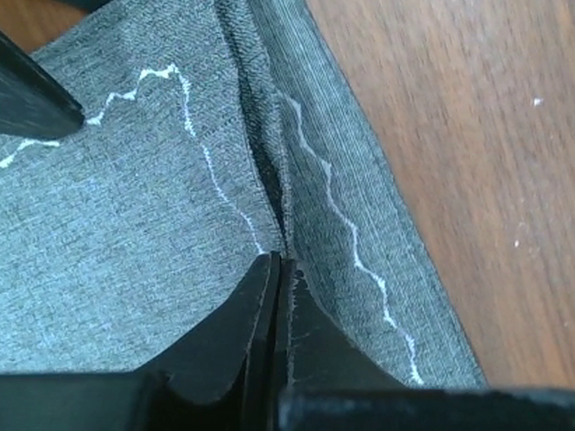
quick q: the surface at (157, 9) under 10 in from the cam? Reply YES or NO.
YES.
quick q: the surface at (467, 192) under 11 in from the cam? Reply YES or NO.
YES.
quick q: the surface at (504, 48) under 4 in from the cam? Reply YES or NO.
NO.
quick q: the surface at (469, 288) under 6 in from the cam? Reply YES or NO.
NO.
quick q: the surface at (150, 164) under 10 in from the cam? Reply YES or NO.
YES.
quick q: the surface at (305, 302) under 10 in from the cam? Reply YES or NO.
YES.
